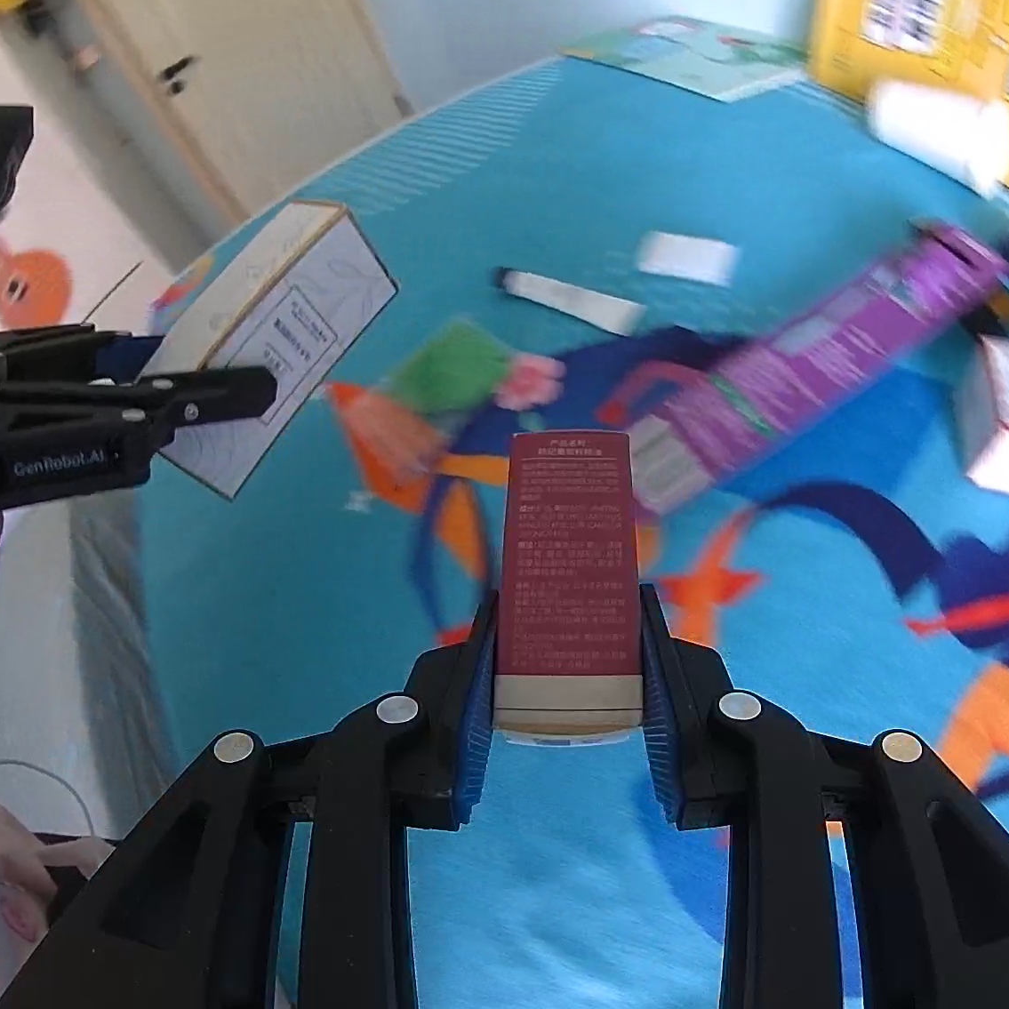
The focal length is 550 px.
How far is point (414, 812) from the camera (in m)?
0.063
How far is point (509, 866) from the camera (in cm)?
15.5
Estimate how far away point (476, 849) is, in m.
0.160
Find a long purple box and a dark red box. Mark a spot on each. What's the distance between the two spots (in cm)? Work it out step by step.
Long purple box: at (810, 364), depth ≈ 20.2 cm
Dark red box: at (570, 551), depth ≈ 11.3 cm
Offset across the image ≈ 11.4 cm
Depth offset = 20.2 - 11.3 = 8.9 cm
Straight-line distance = √(offset across the image² + depth offset²) = √(11.4² + 8.9²) = 14.5 cm
